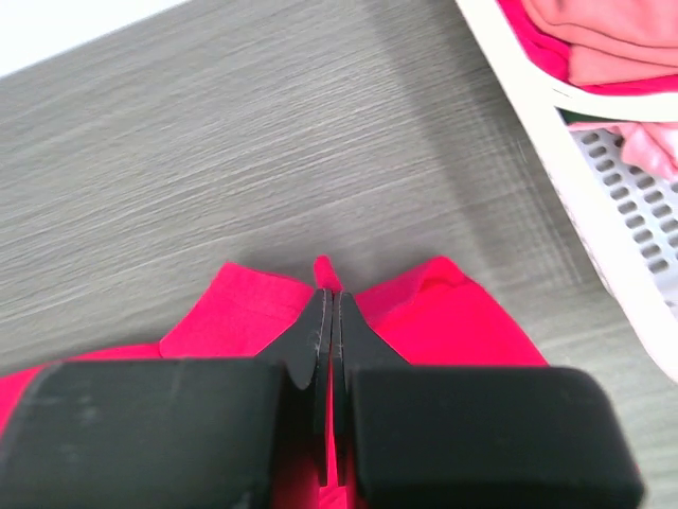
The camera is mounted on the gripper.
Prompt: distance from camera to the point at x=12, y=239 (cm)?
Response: 33.4 centimeters

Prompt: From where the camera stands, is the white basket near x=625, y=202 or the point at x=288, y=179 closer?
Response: the white basket near x=625, y=202

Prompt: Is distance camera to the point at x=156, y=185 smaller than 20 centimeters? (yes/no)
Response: no

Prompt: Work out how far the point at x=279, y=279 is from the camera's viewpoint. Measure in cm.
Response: 27.2 centimeters

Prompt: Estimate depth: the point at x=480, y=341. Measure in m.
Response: 0.250 meters

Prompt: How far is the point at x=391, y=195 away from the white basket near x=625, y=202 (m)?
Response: 0.141 meters

